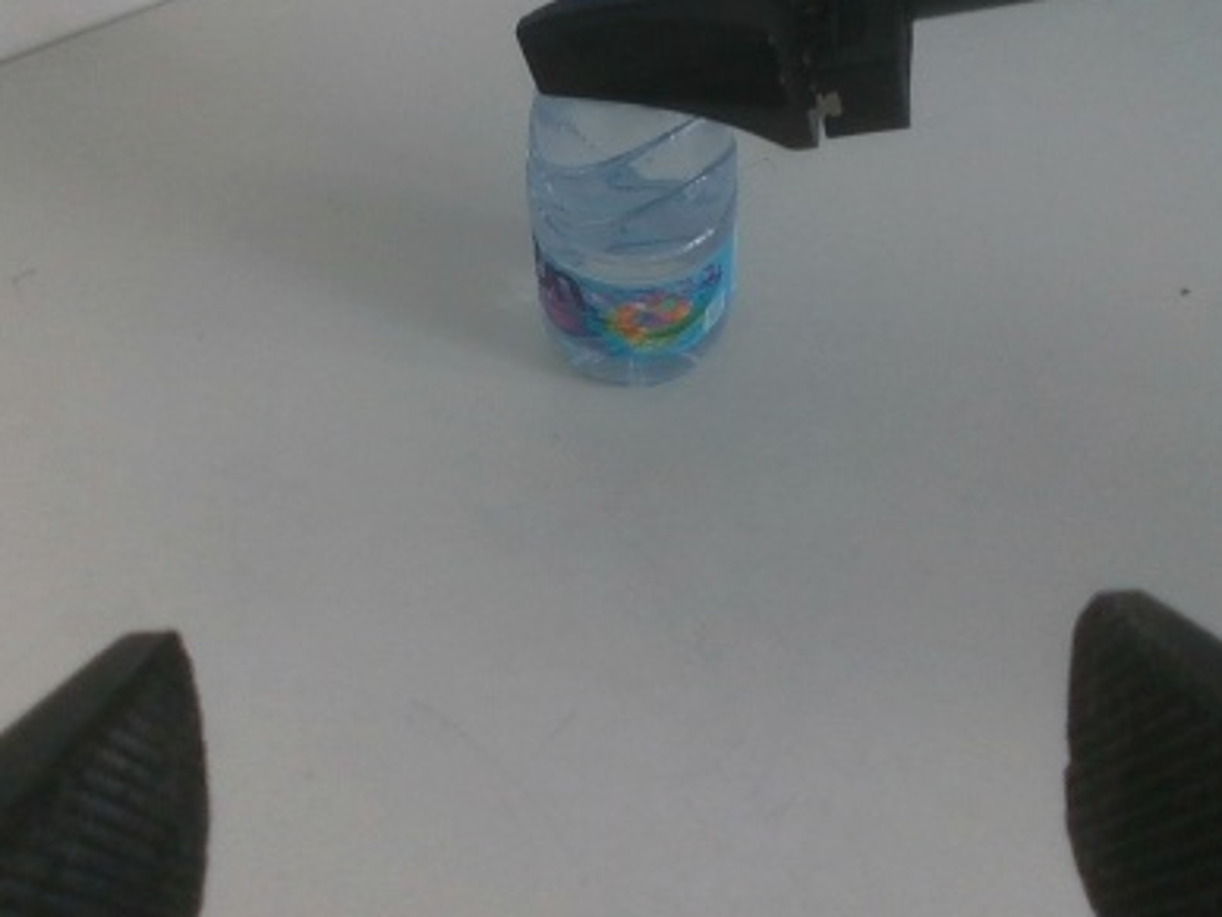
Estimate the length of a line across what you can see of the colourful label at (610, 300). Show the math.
Actual span ≈ 6.1 cm
Edge pixels: (540, 302), (729, 298)
Apparent span = sqrt((729 - 540)^2 + (302 - 298)^2) = 189 px
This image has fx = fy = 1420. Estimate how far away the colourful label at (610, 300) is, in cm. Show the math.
Depth = focal length * actual span / apparent span = 1420 * 6.1 / 189 = 45.8 cm
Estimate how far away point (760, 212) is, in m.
0.529
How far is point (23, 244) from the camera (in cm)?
53.7
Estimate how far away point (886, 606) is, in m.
0.429
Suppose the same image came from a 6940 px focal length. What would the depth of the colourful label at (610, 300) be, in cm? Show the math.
Depth = focal length * actual span / apparent span = 6940 * 6.1 / 189 = 224.0 cm
